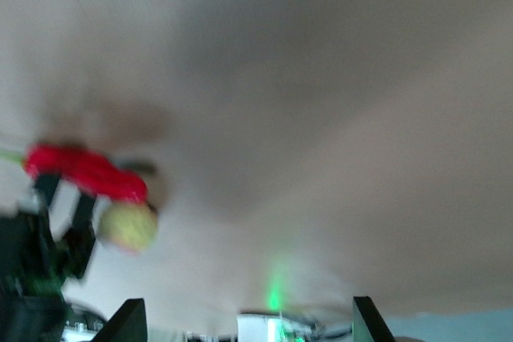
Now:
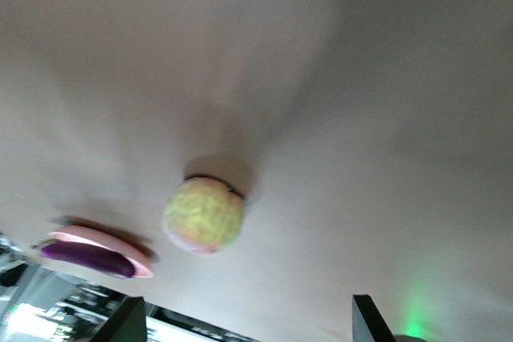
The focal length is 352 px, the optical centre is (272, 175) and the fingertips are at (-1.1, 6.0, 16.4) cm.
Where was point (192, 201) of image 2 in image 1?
[125, 218]
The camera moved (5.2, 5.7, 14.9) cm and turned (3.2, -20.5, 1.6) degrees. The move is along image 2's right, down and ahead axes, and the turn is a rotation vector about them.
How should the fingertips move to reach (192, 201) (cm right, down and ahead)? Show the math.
In image 1: (125, 218)
Lens distortion: small
Without the rotation = (125, 218) rotated by (-3.2, 20.5, -1.6) degrees = (259, 236)
Shift in x = 259 - 192 = 67 px
Pixels from centre = 259 - 272 = -13 px
Depth = (focal length × move right - pixels from centre × move ahead) / shift = (352 × 5.2 - (-13) × 14.9) / 67 = (1830.4 - (-193.7)) / 67 = 2024.1 / 67 = 30.2 cm
Right of the camera = (x - centre x) × depth / focal length = (192 - 272) × 30.2 / 352 = -6.9 cm
Down from the camera = (y - centre y) × depth / focal length = (201 - 175) × 30.2 / 352 = 2.2 cm
From the fingertips = (right, down, depth) - fingertips = (-6.9, 2.2, 30.2) - (-1.1, 6.0, 16.4) = (-5.8, -3.8, 13.8) cm
Is that point where the fingertips would close? no
